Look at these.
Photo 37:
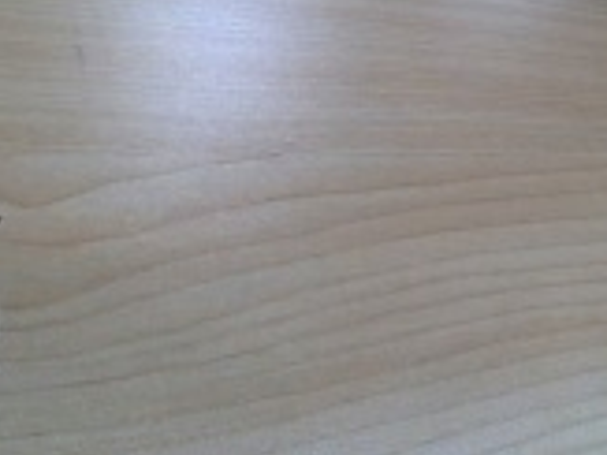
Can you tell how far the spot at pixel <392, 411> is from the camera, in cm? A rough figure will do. Looks like 15 centimetres.
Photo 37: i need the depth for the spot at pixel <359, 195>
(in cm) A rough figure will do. I'd estimate 19 centimetres.
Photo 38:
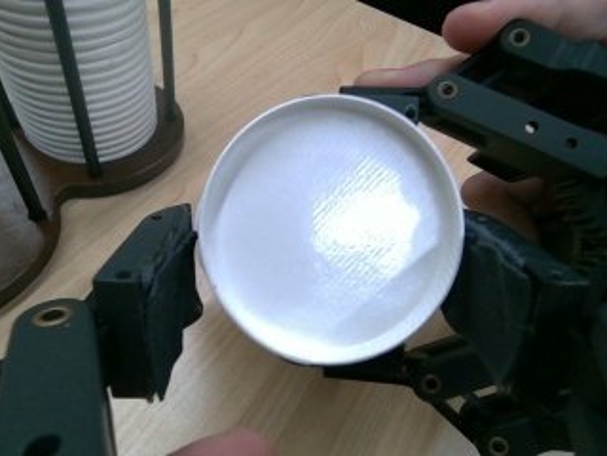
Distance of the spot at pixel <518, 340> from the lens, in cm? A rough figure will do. Estimated at 7 centimetres.
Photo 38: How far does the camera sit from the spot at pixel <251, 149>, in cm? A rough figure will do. I'd say 9 centimetres.
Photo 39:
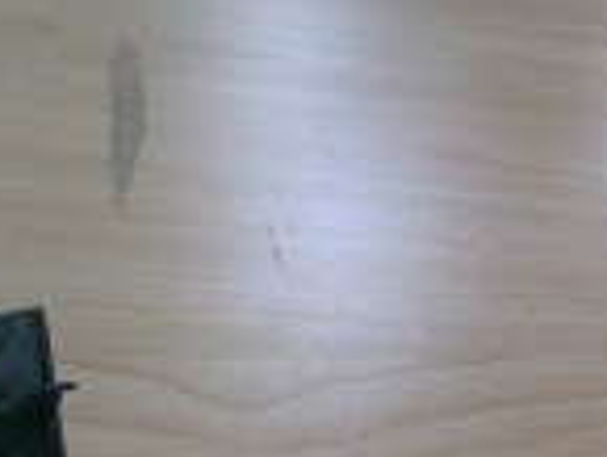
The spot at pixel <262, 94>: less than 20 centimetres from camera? Nope.
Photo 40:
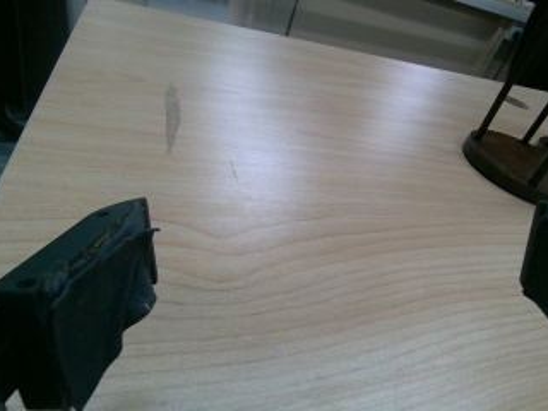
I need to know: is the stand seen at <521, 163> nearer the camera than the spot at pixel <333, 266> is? Nope.
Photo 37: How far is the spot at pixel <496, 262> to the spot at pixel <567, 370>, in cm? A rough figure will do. ~3 centimetres
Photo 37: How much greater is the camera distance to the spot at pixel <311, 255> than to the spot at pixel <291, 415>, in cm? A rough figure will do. Roughly 3 centimetres.
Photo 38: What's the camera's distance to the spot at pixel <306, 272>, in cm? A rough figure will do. Around 9 centimetres.
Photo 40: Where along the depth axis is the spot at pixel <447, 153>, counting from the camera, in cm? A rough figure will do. It's about 31 centimetres away.
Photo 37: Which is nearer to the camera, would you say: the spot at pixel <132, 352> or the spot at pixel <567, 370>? Should be the spot at pixel <132, 352>.
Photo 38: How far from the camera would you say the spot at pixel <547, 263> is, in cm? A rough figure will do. Close to 7 centimetres.
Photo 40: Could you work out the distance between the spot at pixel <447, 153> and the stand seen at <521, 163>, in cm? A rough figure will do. 6 centimetres or so.
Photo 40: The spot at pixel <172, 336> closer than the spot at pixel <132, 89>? Yep.
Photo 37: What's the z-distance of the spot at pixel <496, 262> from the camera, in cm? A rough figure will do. The depth is 19 centimetres.
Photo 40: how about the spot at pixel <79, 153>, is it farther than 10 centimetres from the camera Yep.
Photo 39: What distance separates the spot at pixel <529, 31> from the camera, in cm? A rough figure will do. It's about 39 centimetres away.
